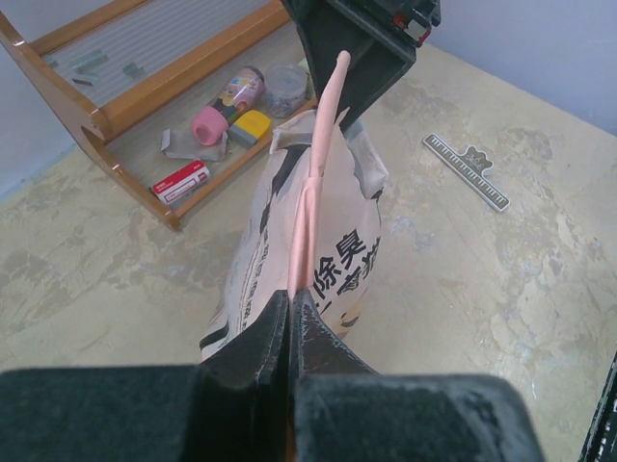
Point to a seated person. Not found
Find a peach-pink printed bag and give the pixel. column 339, row 258
